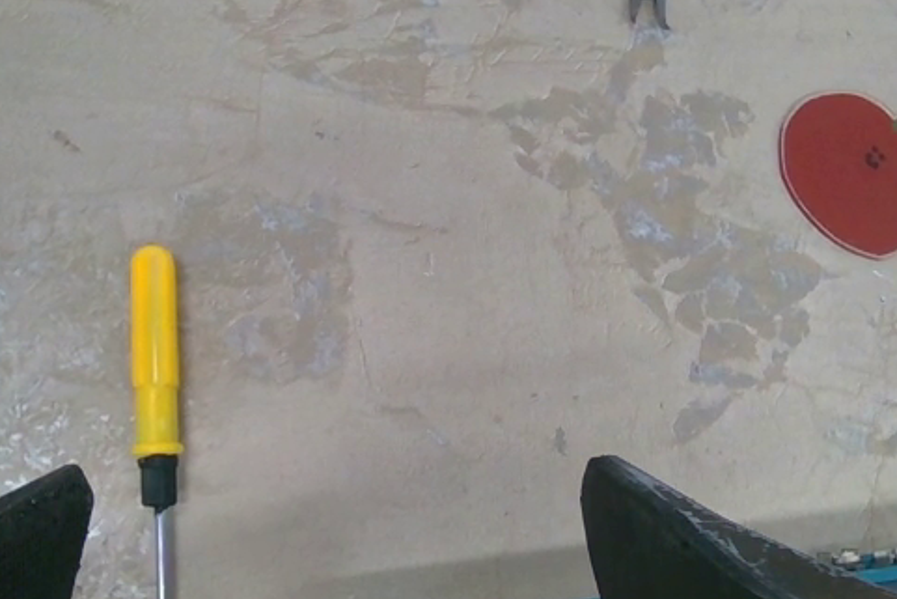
Q1. Nudging the yellow-handled screwdriver at (155,349) sideways with fingers on its right side in the camera's view: away from the gripper or toward the gripper?
A1. Away from the gripper.

Q2. Someone who gets it right says the yellow-handled screwdriver at (155,349) is on which side of the gripper in the camera view, right or left?
A2. Left.

